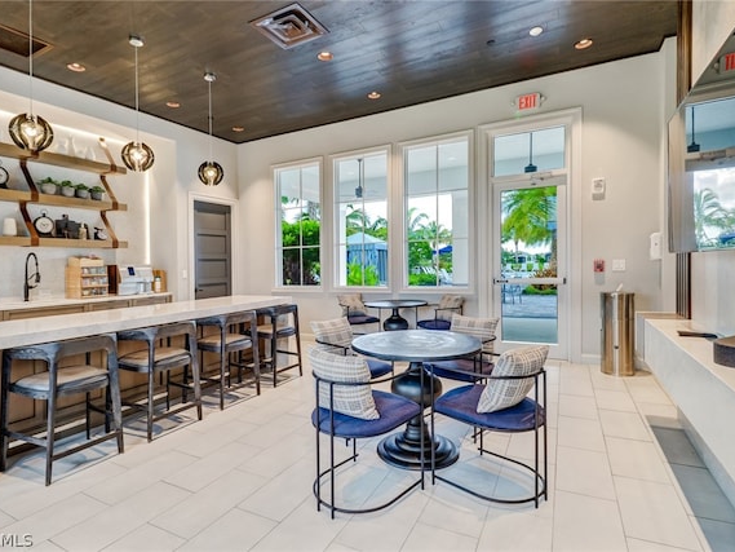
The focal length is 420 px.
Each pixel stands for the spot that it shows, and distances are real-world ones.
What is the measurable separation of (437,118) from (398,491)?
510 cm

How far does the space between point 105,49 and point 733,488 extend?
20.3 ft

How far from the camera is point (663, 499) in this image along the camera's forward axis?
2389mm

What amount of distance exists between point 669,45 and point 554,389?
3.85 metres

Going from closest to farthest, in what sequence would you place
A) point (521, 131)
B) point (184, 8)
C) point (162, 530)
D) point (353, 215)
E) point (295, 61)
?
1. point (162, 530)
2. point (184, 8)
3. point (295, 61)
4. point (521, 131)
5. point (353, 215)

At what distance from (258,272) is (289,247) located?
80 centimetres

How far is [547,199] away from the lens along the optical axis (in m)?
5.49

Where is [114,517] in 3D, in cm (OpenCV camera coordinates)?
(-134, 128, 219)

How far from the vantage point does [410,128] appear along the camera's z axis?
20.5ft

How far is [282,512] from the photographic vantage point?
7.37ft

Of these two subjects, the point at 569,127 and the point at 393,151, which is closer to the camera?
the point at 569,127

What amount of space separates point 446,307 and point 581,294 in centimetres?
166

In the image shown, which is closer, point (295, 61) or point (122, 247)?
point (295, 61)

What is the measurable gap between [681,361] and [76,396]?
4192mm

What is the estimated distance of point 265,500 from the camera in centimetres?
236

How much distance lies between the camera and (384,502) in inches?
92.4

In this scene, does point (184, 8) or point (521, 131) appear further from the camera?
point (521, 131)

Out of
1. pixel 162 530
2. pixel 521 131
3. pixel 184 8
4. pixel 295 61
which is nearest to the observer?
pixel 162 530

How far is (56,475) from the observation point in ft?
8.63

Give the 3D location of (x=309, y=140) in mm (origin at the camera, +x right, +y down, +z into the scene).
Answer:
(-990, -2297, 7108)

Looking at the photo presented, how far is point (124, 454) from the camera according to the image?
2933 millimetres

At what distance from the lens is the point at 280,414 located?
3.72 meters

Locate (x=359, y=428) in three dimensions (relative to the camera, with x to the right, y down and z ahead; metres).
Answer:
(-0.04, 0.82, 2.26)
